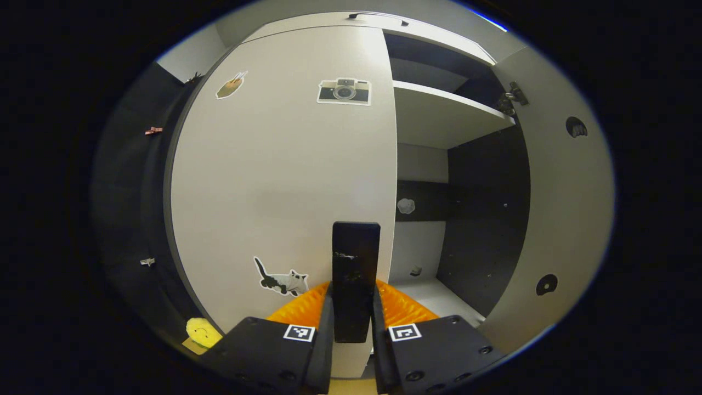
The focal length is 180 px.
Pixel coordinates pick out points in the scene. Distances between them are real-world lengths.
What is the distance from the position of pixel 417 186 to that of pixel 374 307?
0.442 metres

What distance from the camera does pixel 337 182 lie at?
0.139 metres

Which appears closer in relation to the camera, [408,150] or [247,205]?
[247,205]

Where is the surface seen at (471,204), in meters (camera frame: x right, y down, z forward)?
(0.290, 0.011, 0.347)

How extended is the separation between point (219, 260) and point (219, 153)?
0.126m

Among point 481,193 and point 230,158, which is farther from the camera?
point 481,193

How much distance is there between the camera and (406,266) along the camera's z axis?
49.0cm

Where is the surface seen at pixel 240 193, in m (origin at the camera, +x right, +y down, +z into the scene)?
(-0.100, -0.007, 0.137)

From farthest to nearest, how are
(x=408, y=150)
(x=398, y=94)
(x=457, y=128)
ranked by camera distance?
(x=408, y=150)
(x=457, y=128)
(x=398, y=94)

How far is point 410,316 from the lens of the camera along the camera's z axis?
0.250ft

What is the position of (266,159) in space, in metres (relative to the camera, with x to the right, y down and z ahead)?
(-0.073, -0.040, 0.136)

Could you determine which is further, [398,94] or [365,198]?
[398,94]

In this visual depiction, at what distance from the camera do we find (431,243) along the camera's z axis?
477 mm

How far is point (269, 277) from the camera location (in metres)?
0.141

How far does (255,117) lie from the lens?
134 millimetres

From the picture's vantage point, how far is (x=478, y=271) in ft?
0.943

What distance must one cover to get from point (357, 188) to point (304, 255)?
79mm

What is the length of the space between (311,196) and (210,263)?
0.500 feet

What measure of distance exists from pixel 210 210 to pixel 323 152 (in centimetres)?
13.3

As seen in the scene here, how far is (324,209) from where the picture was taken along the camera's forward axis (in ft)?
0.458

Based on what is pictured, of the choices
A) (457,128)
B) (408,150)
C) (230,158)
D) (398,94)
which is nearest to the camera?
(230,158)

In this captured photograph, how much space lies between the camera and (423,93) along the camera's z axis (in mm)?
181

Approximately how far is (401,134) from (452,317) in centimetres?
41.2
